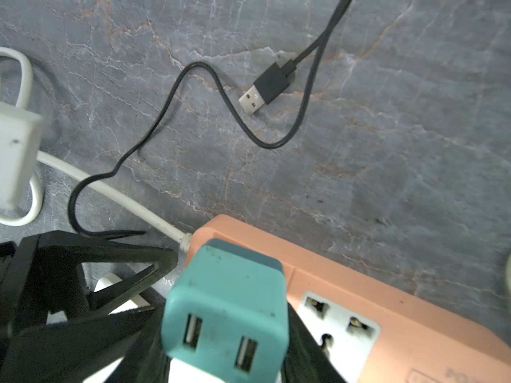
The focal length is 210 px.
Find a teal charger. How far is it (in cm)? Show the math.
Location: (224, 308)
Opposite edges: (170, 292), (288, 334)
Span in pixels = √((288 - 170)² + (334 - 292)²) = 125 px
Physical span ≈ 3.9 cm
Distance = focal length × physical span / span in pixels = 210 × 3.9 / 125 = 6.6 cm
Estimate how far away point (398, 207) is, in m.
0.113
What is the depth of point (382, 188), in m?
0.114
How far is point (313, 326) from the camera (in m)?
0.101
